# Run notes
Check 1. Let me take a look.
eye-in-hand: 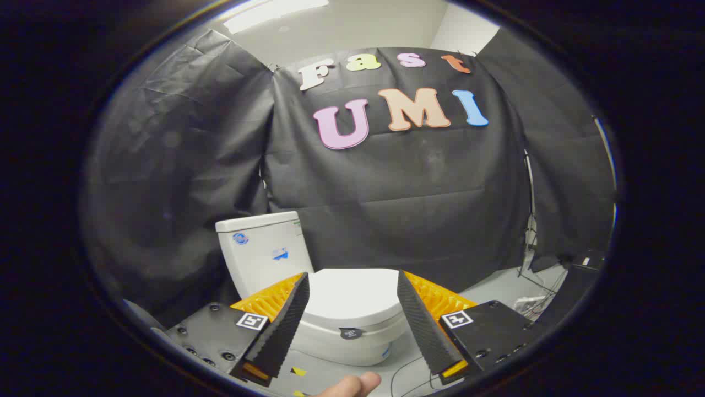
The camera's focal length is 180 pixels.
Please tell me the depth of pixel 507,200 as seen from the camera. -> Maybe 704mm.
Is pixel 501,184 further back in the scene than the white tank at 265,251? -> yes
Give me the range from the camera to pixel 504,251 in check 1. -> It's 729mm away.
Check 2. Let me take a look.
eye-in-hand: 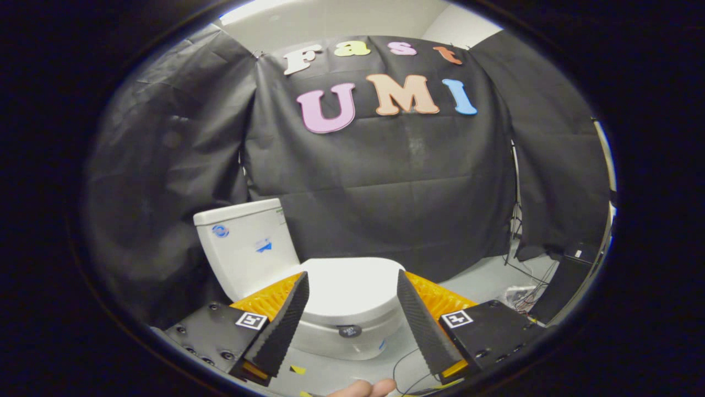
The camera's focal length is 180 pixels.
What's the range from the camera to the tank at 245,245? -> I'd say 464mm.
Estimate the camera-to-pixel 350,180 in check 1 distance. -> I'd estimate 859mm.
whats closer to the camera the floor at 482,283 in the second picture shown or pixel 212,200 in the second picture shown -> It looks like pixel 212,200 in the second picture shown is nearer.
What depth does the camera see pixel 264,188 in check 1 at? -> Somewhere near 895mm.
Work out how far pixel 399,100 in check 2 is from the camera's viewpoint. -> 707mm, roughly.
